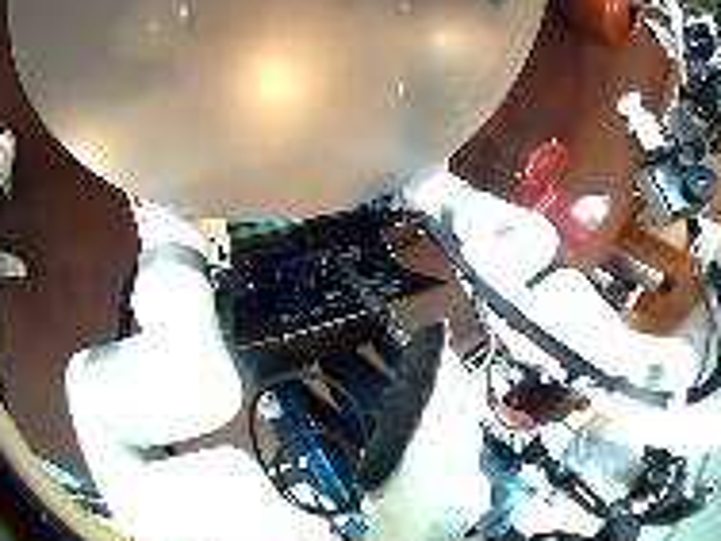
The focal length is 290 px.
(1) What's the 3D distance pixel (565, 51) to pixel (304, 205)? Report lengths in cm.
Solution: 218.3 cm
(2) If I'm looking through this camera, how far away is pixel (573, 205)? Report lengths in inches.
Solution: 52.4 in
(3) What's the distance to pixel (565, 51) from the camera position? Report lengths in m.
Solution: 1.270 m
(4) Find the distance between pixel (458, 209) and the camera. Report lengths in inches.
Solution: 18.2 in
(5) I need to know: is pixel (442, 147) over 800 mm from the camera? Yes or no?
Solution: No
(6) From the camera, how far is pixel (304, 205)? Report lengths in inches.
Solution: 16.9 in
